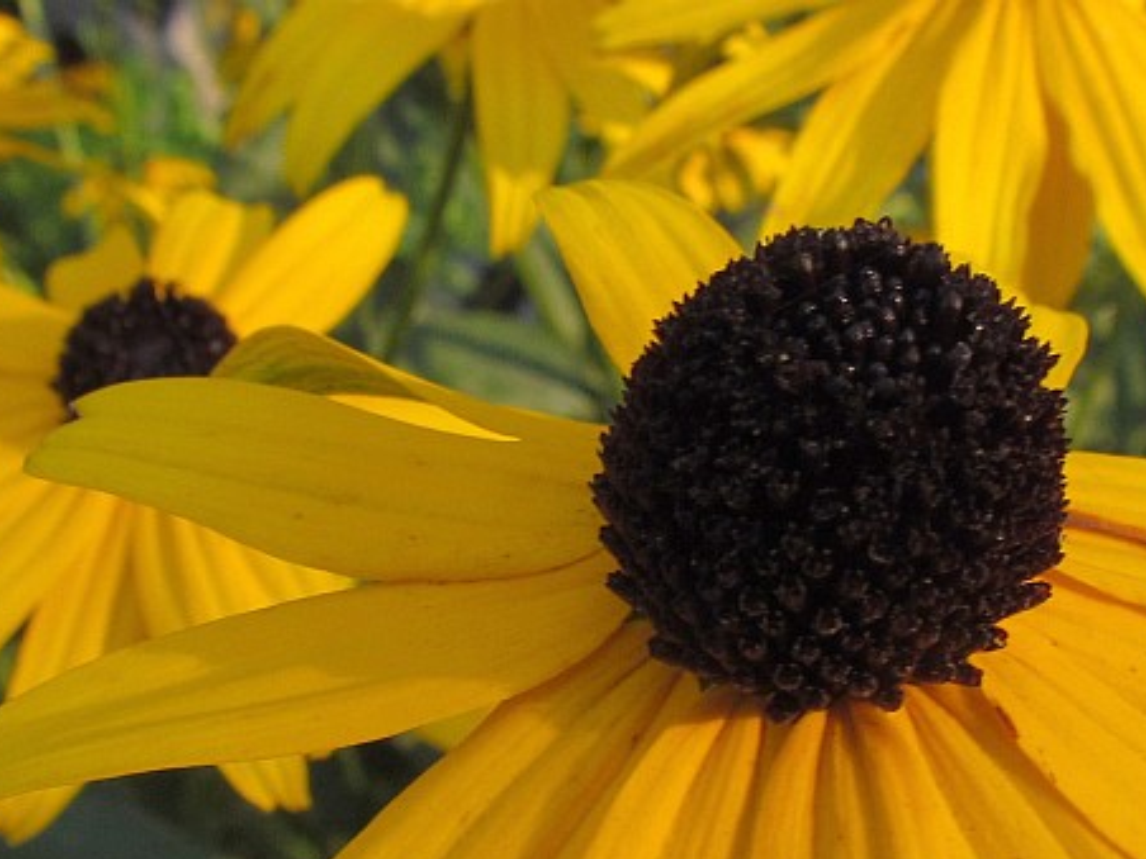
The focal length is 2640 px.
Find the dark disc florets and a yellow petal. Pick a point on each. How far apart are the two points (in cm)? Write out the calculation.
Dark disc florets: pixel (837, 472), depth ≈ 10.2 cm
Yellow petal: pixel (328, 480), depth ≈ 10.7 cm
Gap in the image plane ≈ 2.0 cm
Depth gap = 10.7 - 10.2 = 0.5 cm
Straight-line distance = sqrt(gap in the image plane^2 + depth gap^2) = sqrt(2.0^2 + 0.5^2) = 2.1 cm
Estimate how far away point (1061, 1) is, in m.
0.137
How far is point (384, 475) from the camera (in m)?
0.108
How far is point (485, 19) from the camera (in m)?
0.160
